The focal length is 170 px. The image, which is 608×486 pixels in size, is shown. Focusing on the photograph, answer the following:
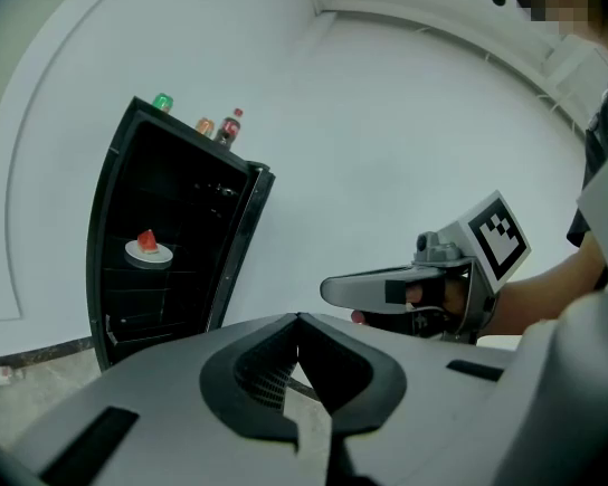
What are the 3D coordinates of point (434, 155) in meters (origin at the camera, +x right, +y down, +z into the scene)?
(0.633, -0.407, 0.637)

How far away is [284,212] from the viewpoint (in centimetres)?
85.5

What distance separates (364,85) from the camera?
703 millimetres

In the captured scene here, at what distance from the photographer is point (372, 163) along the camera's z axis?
0.73 m

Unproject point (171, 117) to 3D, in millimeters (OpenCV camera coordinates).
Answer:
(-278, -258, 241)

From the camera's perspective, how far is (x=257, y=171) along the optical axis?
47.5 cm

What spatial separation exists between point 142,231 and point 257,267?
0.57 meters

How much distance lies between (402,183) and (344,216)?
31.7 cm

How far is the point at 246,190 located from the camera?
48.7 cm

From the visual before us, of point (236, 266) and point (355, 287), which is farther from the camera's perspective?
point (236, 266)

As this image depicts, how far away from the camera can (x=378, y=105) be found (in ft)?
2.28

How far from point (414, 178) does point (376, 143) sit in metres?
0.25

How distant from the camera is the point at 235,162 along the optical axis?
423 millimetres

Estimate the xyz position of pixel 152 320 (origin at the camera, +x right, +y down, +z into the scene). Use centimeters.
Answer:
(-73.9, 39.9, 63.1)

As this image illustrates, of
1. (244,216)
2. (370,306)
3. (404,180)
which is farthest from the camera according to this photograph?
(404,180)

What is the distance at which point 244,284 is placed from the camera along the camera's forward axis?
0.93m

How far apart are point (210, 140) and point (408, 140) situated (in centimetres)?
85.7

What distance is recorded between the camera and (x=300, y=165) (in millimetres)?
821

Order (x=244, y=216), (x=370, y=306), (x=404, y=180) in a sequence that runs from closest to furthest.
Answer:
(x=370, y=306) < (x=244, y=216) < (x=404, y=180)

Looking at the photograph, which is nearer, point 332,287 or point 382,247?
point 332,287

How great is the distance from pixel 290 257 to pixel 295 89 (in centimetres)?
99.8

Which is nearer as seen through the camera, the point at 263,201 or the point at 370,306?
the point at 370,306

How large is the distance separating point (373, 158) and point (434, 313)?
2.583 ft
